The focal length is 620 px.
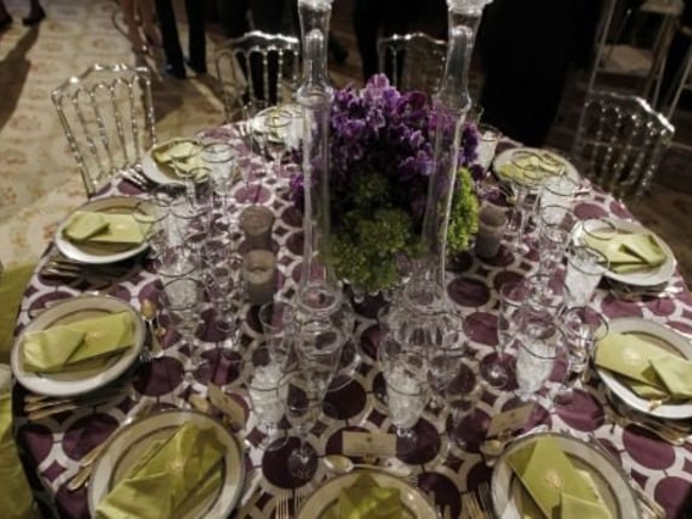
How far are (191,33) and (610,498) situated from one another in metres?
3.84

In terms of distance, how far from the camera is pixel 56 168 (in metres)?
3.39

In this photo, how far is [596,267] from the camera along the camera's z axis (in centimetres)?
139

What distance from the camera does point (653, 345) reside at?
137cm

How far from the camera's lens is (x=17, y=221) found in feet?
9.89

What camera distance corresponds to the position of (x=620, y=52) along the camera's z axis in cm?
347

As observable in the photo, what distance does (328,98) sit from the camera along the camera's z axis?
116cm

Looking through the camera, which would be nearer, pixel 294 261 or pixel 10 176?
pixel 294 261

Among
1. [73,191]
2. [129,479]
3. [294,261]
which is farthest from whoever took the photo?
[73,191]

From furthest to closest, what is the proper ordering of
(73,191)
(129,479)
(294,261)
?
1. (73,191)
2. (294,261)
3. (129,479)

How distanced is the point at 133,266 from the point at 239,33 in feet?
8.16

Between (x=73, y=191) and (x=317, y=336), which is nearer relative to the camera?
(x=317, y=336)

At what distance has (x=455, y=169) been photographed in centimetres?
120

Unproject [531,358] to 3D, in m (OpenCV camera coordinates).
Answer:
(0.35, 0.19, 1.17)

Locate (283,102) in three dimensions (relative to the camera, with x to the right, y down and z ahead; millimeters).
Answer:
(-229, -572, 2289)

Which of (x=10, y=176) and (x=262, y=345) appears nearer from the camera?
(x=262, y=345)

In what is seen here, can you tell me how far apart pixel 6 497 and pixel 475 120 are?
1468 mm

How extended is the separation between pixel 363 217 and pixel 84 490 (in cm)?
71

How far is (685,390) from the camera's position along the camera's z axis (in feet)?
4.10

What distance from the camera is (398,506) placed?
41.1 inches

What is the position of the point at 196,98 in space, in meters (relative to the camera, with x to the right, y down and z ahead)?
(-0.95, -1.03, 4.01)

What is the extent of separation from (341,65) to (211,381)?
355 cm

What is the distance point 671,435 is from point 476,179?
0.66 m
